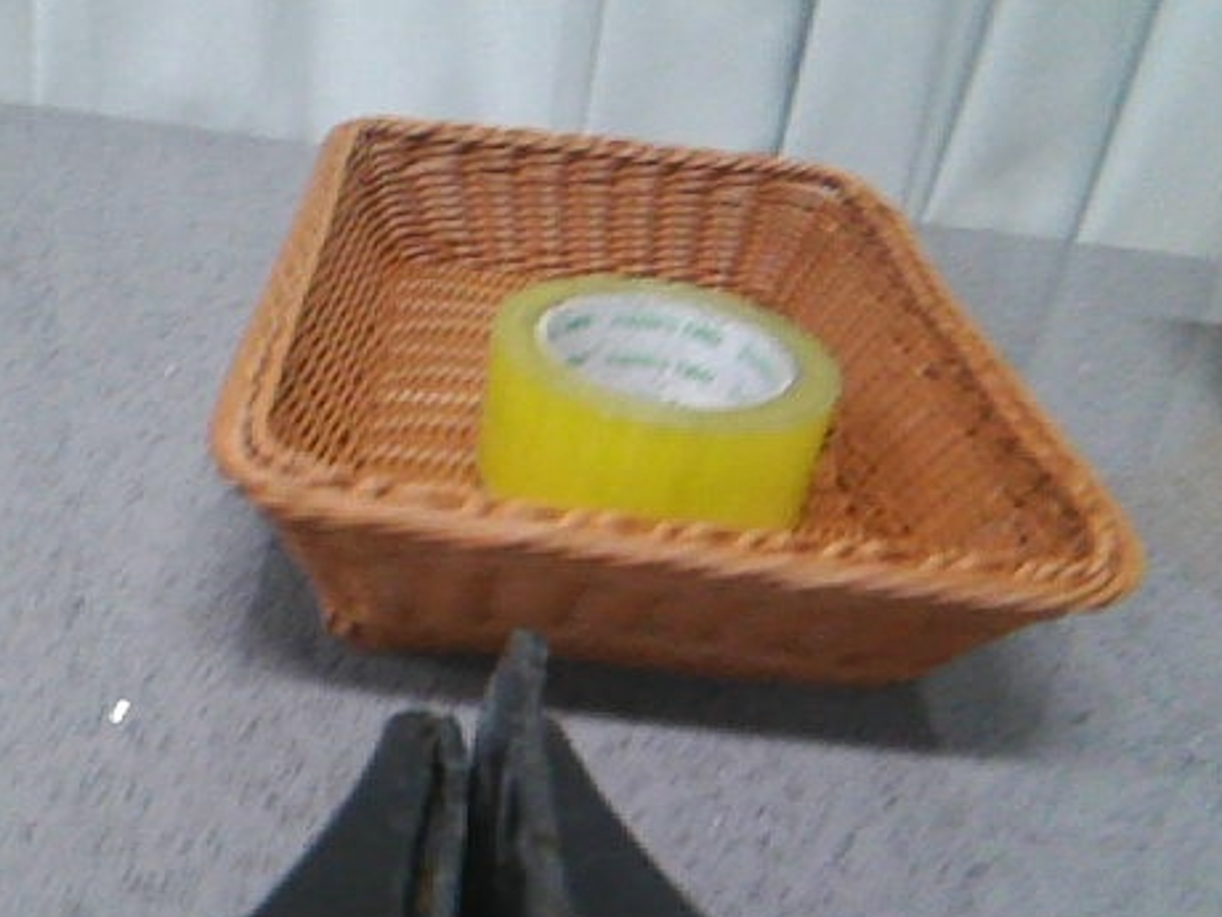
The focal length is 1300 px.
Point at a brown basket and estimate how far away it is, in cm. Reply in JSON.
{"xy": [957, 524], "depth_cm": 40.3}
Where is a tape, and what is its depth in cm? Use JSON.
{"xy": [676, 426], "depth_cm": 36.9}
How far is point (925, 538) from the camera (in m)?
0.41
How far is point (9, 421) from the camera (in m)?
0.45
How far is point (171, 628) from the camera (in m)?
0.36
